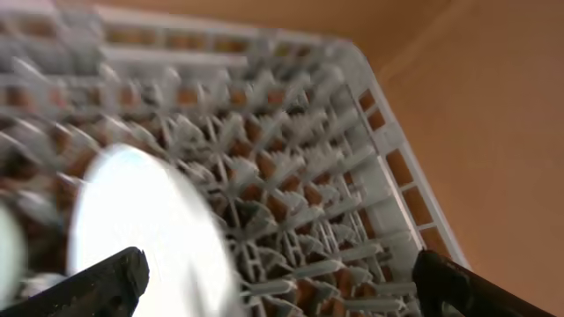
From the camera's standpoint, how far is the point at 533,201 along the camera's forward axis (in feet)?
1.241

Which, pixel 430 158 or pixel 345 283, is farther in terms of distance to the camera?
pixel 430 158

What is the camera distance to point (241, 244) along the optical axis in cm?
30.2

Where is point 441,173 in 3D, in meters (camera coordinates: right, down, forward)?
(0.272, 0.025, 0.475)

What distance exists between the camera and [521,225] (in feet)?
1.279

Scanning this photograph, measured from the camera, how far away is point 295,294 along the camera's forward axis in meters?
0.298

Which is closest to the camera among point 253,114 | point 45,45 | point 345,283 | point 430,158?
point 45,45

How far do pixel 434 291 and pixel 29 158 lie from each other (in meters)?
0.315

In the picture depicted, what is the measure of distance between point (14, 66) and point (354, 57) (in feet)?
1.248

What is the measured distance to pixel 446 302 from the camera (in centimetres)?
7.8

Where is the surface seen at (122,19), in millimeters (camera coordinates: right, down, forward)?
(-146, -129, 265)

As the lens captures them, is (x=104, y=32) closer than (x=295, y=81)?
Yes

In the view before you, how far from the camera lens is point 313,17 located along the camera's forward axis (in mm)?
373

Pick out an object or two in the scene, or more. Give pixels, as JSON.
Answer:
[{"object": "blurred plate", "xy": [150, 228]}]

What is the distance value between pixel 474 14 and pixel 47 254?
59.5cm

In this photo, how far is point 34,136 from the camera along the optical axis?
0.247 meters

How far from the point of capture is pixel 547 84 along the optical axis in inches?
14.27

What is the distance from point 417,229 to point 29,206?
39.4 cm
